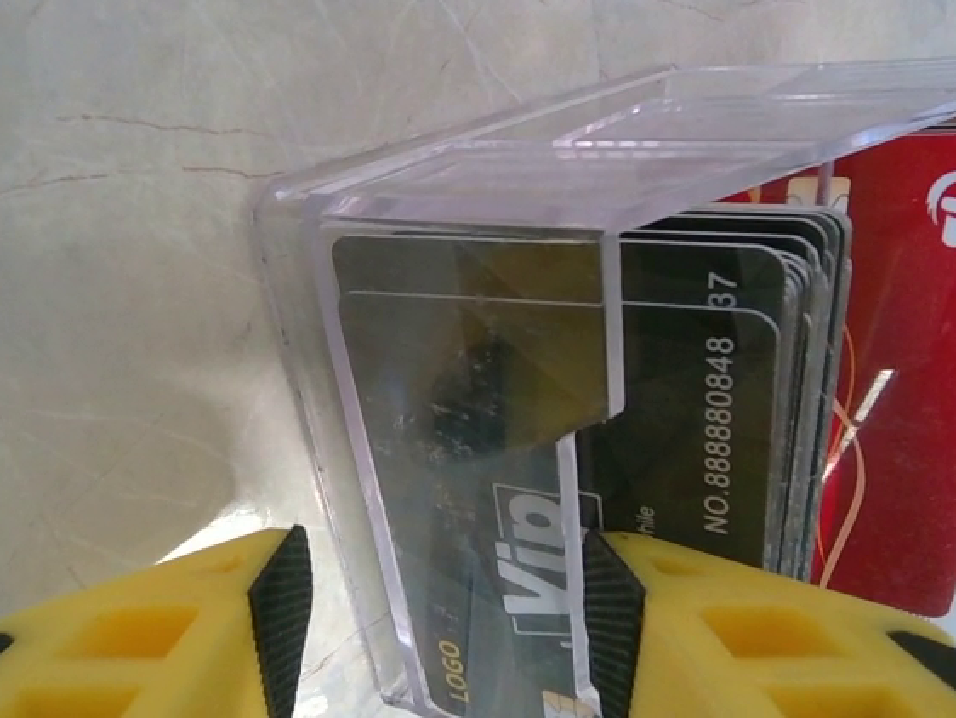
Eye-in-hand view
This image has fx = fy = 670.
Prompt: To bring the rack @ (468,182) to the cards @ (706,412), should the robot move it toward the left or the right side of the image?
Response: Right.

Prompt: can you tell me if the rack @ (468,182) is down or up from the cards @ (706,412) in the picture?
Response: Up.

